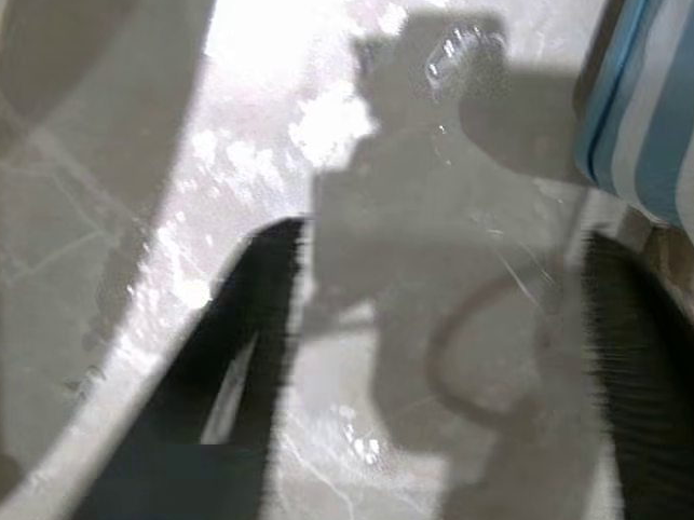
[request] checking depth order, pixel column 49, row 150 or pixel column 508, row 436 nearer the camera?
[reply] Pixel column 49, row 150.
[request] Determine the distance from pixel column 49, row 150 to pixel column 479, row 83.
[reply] 19.0 centimeters.
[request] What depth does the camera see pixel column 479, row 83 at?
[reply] 30.6 centimeters.
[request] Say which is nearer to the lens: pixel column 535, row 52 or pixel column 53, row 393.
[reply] Pixel column 535, row 52.
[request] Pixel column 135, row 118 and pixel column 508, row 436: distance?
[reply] 23.8 centimeters.
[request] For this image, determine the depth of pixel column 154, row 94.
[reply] 30.4 centimeters.
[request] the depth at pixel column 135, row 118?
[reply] 30.7 centimeters.
